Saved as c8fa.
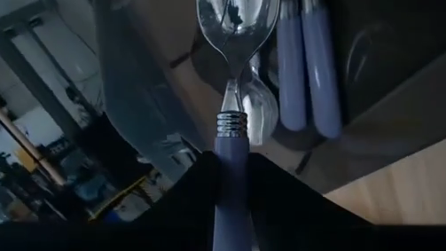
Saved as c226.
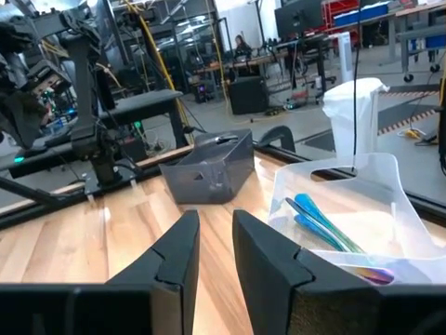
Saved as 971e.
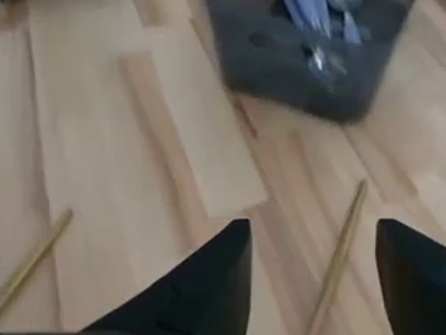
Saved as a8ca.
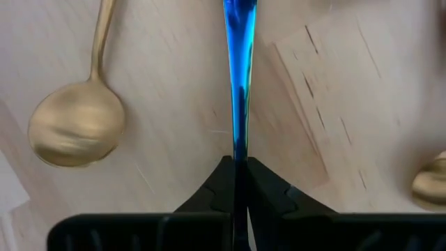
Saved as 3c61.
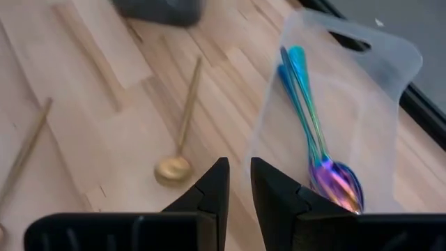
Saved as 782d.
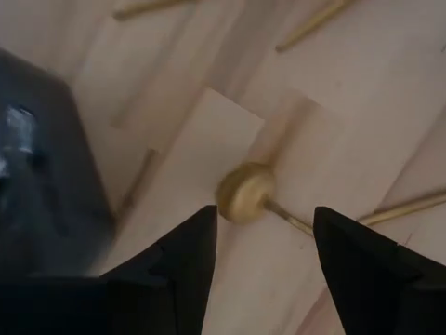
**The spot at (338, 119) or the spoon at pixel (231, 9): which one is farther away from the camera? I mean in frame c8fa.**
spot at (338, 119)

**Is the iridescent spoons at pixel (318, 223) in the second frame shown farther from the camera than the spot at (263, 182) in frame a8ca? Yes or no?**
yes

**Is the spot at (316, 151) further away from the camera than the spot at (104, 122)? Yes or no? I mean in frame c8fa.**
no

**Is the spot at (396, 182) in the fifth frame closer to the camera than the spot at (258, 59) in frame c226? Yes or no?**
yes

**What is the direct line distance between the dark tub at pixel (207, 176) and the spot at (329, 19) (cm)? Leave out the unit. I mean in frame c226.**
444.7

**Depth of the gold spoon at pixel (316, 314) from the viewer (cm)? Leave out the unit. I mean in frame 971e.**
25.8

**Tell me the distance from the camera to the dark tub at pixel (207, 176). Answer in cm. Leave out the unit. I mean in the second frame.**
53.0

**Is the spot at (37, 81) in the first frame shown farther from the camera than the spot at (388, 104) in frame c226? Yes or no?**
no

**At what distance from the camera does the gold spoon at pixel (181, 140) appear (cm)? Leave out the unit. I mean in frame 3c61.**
26.3

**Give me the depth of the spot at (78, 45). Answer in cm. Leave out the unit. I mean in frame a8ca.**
10.4

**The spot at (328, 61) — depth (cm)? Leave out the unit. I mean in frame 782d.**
18.0

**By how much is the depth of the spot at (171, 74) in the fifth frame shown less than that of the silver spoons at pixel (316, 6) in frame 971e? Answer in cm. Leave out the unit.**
11.9

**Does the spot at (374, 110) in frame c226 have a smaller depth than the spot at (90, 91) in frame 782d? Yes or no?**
no

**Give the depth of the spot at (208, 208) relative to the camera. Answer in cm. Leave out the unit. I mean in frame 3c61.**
6.0

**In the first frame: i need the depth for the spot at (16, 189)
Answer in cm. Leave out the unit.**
222.4

